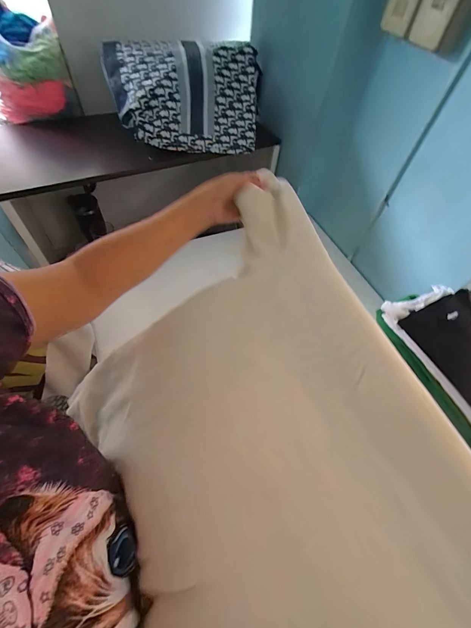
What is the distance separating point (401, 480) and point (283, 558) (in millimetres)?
135

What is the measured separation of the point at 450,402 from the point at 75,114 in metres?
1.255

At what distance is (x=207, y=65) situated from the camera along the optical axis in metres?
0.693

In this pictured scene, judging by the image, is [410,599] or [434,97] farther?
[434,97]

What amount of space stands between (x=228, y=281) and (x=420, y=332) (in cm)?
45.3

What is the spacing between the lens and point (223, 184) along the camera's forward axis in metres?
0.414

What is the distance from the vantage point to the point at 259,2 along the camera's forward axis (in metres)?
0.743

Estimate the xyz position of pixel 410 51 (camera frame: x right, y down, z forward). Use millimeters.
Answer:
(343, -513, 540)

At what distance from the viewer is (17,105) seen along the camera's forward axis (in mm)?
763

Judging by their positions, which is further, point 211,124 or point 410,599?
point 211,124

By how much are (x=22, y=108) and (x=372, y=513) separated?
1.159 m

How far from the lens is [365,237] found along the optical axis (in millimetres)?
822

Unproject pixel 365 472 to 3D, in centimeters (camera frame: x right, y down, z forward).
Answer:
(13.2, 16.2, 28.1)

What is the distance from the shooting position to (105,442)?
0.377m

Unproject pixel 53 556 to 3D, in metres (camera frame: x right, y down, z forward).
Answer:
(-0.147, 0.196, 0.223)

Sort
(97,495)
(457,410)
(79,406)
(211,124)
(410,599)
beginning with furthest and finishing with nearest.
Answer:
(211,124) → (457,410) → (79,406) → (97,495) → (410,599)

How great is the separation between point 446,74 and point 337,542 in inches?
30.35

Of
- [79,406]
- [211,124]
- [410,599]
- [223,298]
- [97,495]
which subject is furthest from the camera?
[211,124]

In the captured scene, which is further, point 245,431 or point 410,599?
point 245,431

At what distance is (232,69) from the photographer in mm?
719

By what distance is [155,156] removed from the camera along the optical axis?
760 millimetres

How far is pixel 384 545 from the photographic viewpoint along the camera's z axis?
245 mm

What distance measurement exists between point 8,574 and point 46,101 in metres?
1.040
